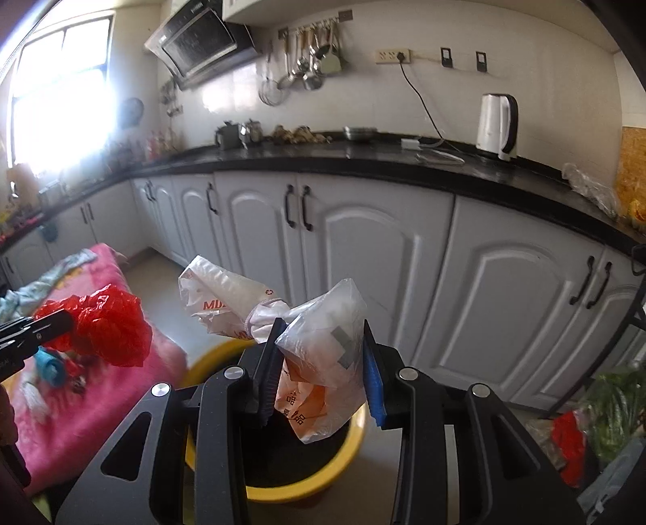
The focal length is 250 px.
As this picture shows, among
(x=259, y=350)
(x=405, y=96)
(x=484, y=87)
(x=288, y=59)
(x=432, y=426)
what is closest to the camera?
(x=432, y=426)

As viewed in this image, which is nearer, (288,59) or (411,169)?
(411,169)

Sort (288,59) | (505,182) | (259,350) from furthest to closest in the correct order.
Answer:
(288,59), (505,182), (259,350)

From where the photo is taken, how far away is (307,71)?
944mm

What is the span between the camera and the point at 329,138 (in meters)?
1.00

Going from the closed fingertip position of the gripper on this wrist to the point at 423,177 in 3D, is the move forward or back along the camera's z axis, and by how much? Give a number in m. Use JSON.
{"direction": "forward", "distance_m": 0.309}

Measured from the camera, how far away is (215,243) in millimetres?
1020

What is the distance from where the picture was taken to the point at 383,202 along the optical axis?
20.85 inches

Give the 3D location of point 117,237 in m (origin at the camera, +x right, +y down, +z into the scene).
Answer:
(-1.558, -0.216, 1.413)

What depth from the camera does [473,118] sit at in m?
0.70

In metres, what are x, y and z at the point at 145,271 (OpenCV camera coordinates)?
(-1.360, 0.044, 1.569)

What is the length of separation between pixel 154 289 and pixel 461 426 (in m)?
1.75

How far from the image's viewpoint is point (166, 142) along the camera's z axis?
1664 mm

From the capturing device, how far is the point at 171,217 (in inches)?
46.74

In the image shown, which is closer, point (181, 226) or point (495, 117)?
point (495, 117)

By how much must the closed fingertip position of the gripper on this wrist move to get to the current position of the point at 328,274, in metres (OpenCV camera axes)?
(0.020, -0.009, 0.606)

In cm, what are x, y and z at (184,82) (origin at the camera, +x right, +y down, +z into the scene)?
(-103.4, -138.4, 127.2)

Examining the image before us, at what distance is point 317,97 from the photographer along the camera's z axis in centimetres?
100.3

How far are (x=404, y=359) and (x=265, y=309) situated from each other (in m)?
0.71

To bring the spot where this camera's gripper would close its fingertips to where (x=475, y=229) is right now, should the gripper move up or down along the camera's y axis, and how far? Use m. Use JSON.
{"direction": "up", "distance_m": 0.112}

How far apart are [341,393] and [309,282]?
0.70 m

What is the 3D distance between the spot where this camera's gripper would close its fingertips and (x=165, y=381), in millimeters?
277

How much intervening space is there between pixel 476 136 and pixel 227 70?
1495 mm

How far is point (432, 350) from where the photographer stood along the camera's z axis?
64.9cm

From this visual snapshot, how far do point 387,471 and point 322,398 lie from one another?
0.71 meters

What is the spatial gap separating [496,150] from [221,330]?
85.8 cm

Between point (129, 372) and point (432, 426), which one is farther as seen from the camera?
point (129, 372)
